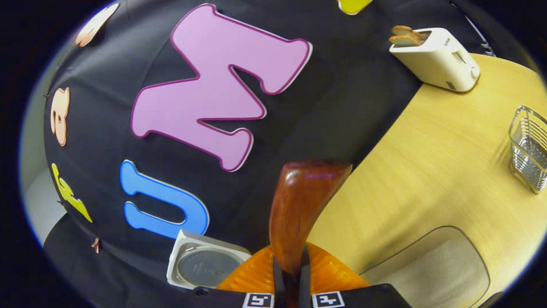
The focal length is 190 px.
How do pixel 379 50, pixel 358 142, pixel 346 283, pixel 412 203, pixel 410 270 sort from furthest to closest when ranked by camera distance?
pixel 358 142, pixel 379 50, pixel 412 203, pixel 410 270, pixel 346 283

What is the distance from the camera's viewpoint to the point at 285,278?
88 mm

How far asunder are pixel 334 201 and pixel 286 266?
1.747 ft

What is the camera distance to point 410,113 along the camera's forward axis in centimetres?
42.0

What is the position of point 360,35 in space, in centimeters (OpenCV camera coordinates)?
(20.3, -33.6, 31.7)

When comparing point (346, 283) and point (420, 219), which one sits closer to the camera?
point (346, 283)

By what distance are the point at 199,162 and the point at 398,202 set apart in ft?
1.582

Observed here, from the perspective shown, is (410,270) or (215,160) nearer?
(410,270)

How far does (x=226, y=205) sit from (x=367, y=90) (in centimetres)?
52.0

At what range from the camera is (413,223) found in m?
0.269

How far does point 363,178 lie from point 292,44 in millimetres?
453

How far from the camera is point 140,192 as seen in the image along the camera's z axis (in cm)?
40.9

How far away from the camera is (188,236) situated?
35.0cm

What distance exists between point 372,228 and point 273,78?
45.4cm

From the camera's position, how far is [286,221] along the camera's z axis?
8.4 cm

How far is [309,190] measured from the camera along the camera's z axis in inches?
3.12

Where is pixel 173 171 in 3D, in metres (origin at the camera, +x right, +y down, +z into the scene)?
(-0.251, 0.046, 0.406)

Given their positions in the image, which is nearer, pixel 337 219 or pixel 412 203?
pixel 412 203

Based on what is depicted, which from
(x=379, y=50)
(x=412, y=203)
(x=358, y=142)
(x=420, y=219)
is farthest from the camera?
(x=358, y=142)

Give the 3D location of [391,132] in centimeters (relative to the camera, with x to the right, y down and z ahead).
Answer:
(35.8, -8.1, 47.0)

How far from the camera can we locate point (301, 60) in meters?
0.334

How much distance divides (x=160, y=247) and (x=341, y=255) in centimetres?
64.6

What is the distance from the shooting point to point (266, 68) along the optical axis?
334 mm
